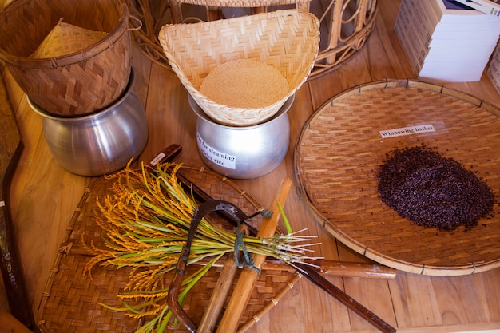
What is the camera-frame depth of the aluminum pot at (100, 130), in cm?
116.9
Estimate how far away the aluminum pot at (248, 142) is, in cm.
114.7
